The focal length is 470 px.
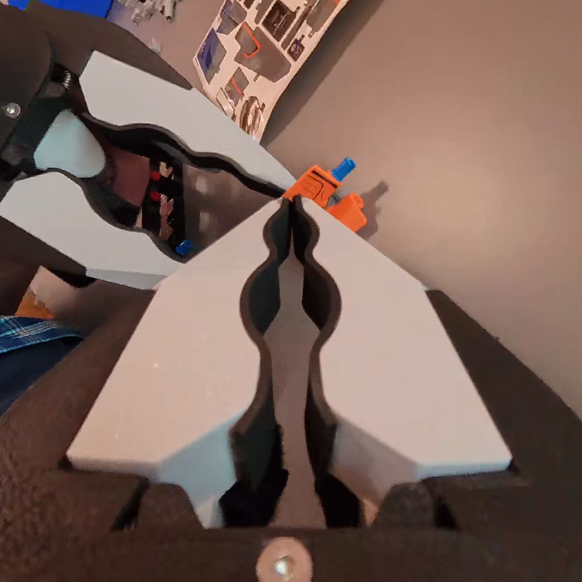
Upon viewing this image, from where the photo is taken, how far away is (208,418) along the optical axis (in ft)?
0.234

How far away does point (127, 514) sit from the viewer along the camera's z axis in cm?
6.1

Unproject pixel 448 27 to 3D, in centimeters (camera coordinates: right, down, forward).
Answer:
(5.8, -9.8, 16.2)

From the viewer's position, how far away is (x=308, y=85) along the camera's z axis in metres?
0.218

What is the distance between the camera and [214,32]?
0.306 meters

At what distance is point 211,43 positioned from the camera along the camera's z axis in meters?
0.303

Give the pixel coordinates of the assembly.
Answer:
[336, 200]

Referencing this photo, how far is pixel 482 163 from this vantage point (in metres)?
0.141

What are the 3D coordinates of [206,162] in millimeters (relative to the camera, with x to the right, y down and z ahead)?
(-33, -52, 181)

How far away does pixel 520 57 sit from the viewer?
13.9cm

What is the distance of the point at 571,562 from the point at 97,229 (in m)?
0.165

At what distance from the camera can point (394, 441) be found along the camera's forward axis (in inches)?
2.71
